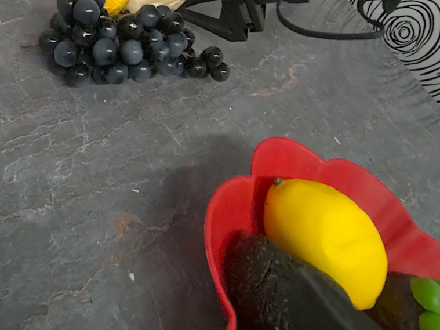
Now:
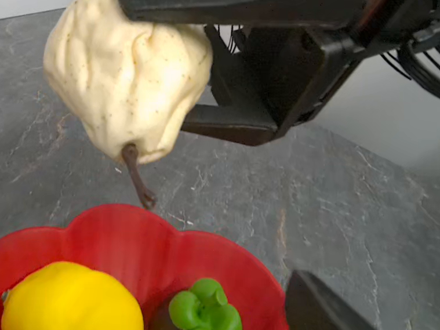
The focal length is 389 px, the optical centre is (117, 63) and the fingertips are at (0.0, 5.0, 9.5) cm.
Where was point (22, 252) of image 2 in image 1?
[293, 159]
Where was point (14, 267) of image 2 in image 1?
[286, 165]
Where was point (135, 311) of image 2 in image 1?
[385, 261]
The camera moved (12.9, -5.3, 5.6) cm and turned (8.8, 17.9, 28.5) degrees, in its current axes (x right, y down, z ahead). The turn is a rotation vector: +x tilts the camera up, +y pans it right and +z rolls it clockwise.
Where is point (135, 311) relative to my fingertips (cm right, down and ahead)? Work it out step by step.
Match in image 1: (385, 261)
Lens distortion: small
With the camera's turn undone = (385, 261) rotated by (-8.8, -17.9, -28.5) degrees = (311, 185)
Shift in x = 311 − 135 = 176 px
Pixels from centre = 311 − 117 = 194 px
Depth = (focal length × move right − pixels from centre × move ahead) ÷ shift = (389 × 12.9 − 194 × 5.6) ÷ 176 = (5018.1 − 1086.4) ÷ 176 = 3931.7 ÷ 176 = 22.3 cm
Right of the camera ≈ 1.0 cm
Down from the camera ≈ 13.3 cm
From the fingertips = (right, down, depth) − fingertips = (1.0, 13.3, 22.3) − (0.0, 5.0, 9.5) = (1.0, 8.3, 12.8) cm
If I closed now, would that point be between the fingertips? no
